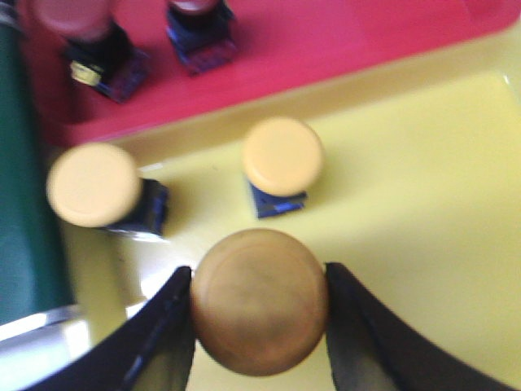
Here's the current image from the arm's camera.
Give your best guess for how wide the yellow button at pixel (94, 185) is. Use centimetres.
3.9 cm.
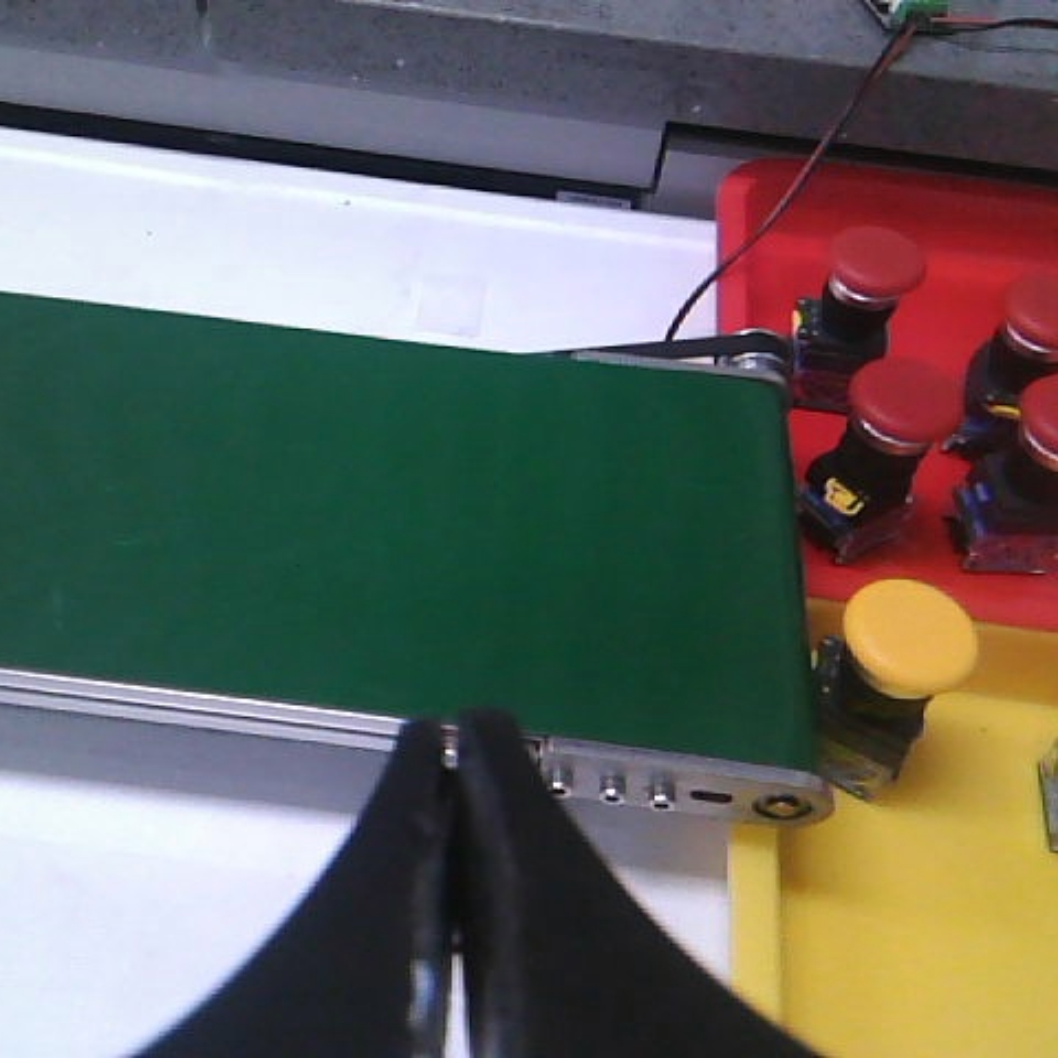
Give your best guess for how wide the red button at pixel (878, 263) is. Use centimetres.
3.4 cm.
